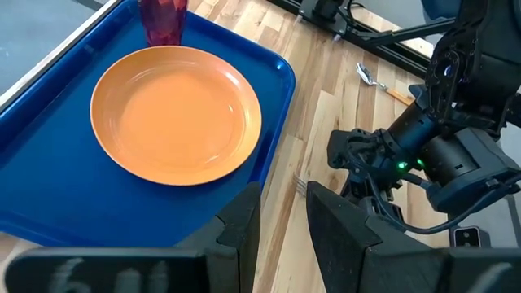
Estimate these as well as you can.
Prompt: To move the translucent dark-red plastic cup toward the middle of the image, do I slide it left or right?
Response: right

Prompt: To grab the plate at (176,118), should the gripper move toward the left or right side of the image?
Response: left

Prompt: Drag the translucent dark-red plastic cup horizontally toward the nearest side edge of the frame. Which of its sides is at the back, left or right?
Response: right

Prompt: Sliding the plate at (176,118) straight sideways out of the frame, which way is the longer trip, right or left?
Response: right

